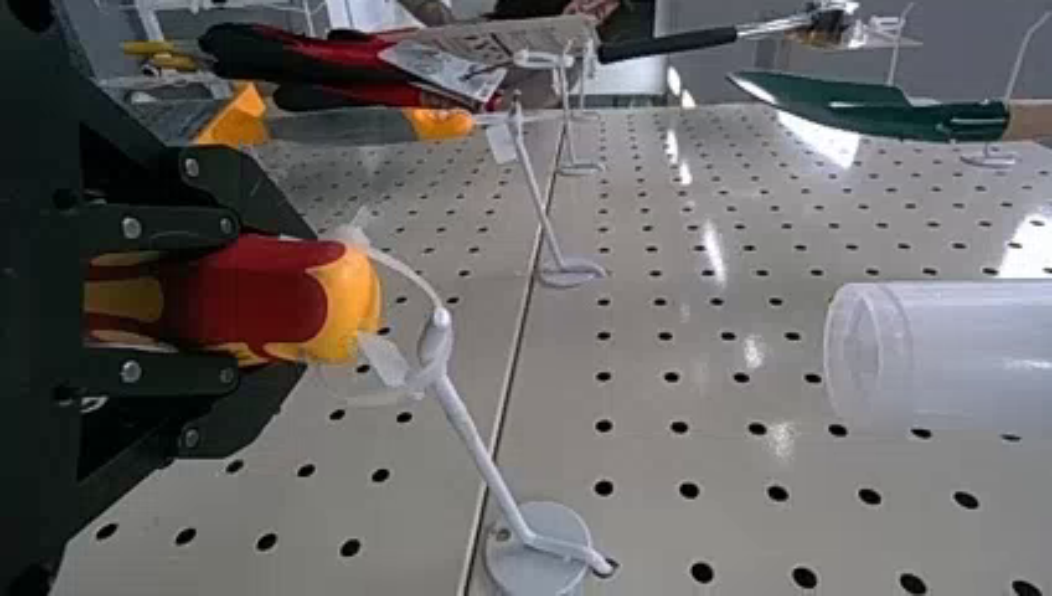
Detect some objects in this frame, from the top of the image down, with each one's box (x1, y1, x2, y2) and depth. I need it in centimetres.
1. white metal hook: [960, 10, 1052, 169]; 41.0 cm
2. red black pliers: [198, 22, 427, 112]; 38.4 cm
3. green garden trowel: [727, 72, 1052, 144]; 23.7 cm
4. white metal hook: [509, 94, 608, 288]; 30.7 cm
5. orange gray handled tool: [265, 107, 476, 147]; 26.9 cm
6. clear plastic cup: [824, 281, 1052, 432]; 9.6 cm

